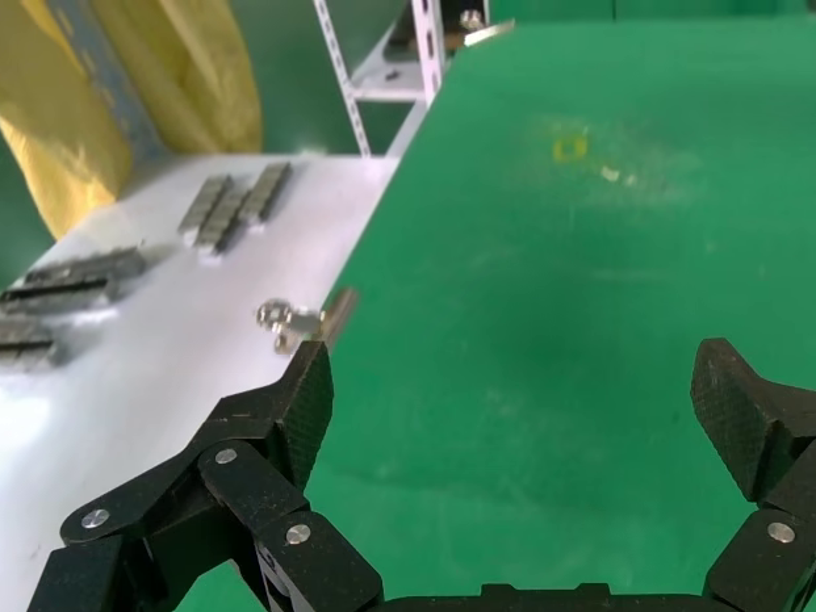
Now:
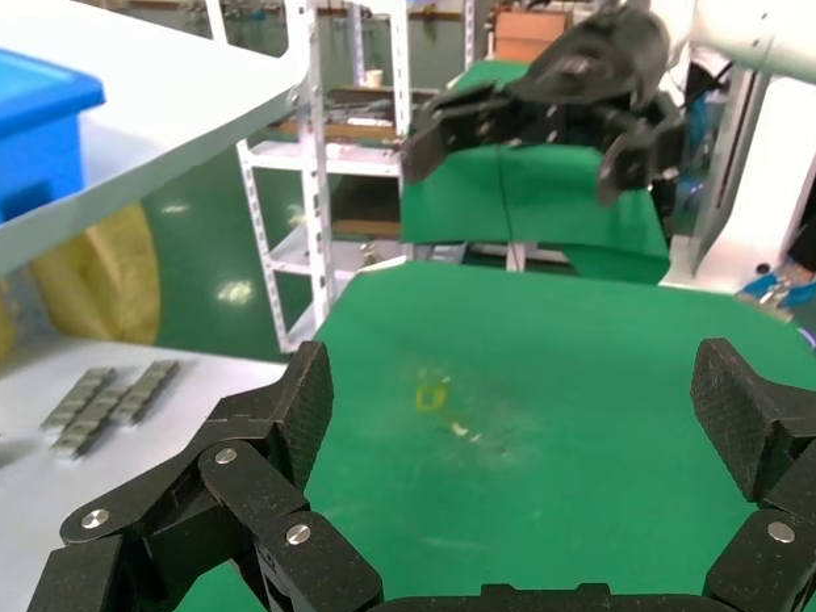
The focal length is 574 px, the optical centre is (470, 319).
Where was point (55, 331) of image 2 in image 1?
[167, 150]
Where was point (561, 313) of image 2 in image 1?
[706, 54]
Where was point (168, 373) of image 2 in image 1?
[283, 175]
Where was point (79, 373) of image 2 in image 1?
[199, 183]
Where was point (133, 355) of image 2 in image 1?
[245, 163]
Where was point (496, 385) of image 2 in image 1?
[642, 130]
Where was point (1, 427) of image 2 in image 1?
[143, 234]
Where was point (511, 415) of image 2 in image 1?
[666, 156]
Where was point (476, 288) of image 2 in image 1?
[600, 41]
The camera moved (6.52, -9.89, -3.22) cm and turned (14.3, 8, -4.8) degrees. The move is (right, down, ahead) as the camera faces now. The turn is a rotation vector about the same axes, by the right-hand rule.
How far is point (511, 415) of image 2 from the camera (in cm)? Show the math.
Match in image 1: (666, 156)
Lens distortion: small
Without the rotation = (666, 156) rotated by (-14.3, -8, 4.8) degrees = (581, 319)
Parallax in y = 319 - 415 = -96 px
Pixels from centre = 319 - 319 = 0 px
Depth = (focal length * move down - pixels from centre * move ahead) / parallax = (574 * (-9.89) - 0 * (-3.22)) / (-96) = (-5676.86 - 0) / (-96) = -5676.86 / (-96) = 59.1 cm
